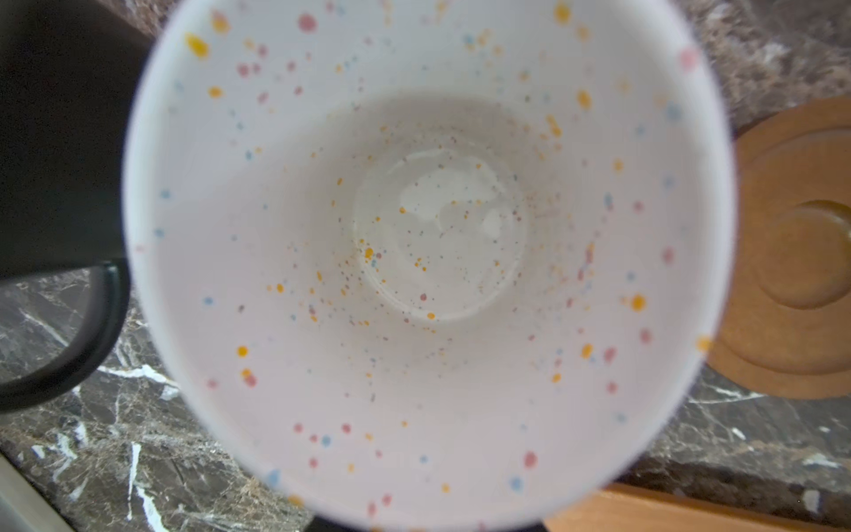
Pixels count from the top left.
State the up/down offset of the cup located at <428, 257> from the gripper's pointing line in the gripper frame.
33 millimetres up

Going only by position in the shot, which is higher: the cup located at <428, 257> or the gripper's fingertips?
the cup located at <428, 257>

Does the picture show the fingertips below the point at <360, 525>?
no

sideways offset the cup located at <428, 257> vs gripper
2 millimetres to the right

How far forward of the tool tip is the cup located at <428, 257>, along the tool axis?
56 millimetres

